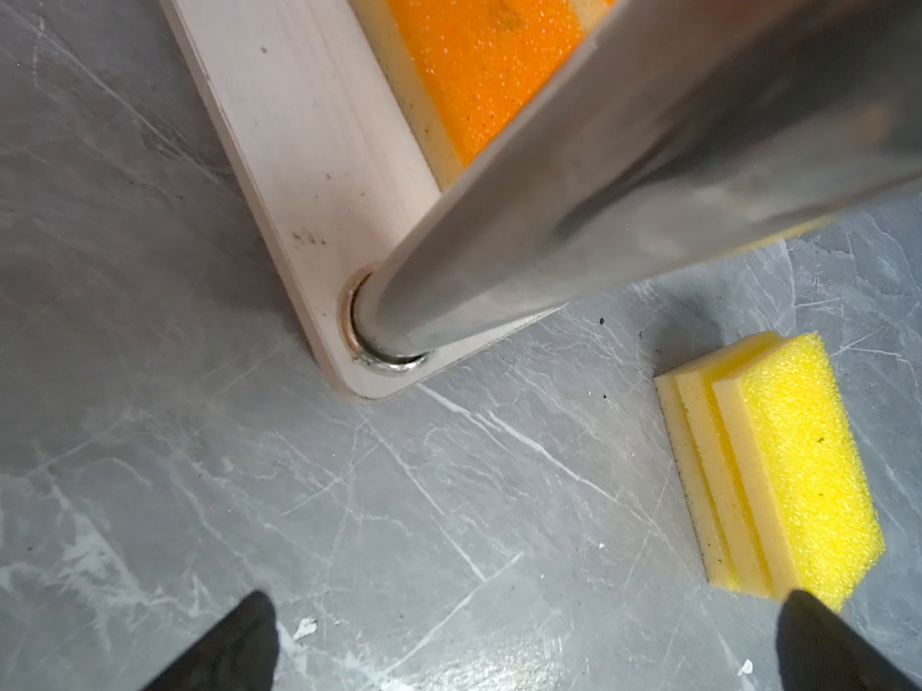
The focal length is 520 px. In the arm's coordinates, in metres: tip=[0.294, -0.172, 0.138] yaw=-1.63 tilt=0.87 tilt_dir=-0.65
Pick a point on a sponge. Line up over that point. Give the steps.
Sponge: at (777, 396)
Spot straight below the gripper: (350, 535)
Offset right in the picture ≈ 0.182 m
Offset up in the picture ≈ 0.053 m
Picture right, in the arm's axes = (cos(yaw), sin(yaw)) = (cos(-1.63), sin(-1.63)) = (-0.059, -0.998)
Picture up, in the arm's axes = (-sin(yaw), cos(yaw)) = (0.998, -0.059)
Move = offset right × picture right + offset up × picture up = 0.182 × (-0.059, -0.998) + 0.053 × (0.998, -0.059) = (0.042, -0.185) m
Target = tip + move = (0.294, -0.172) + (0.042, -0.185) = (0.336, -0.357) m
Distance to move = √(0.042² + (-0.185)²) = 0.190 m
Lined up before moving (within 0.02 m)? 0.190 ≥ 0.02, so no
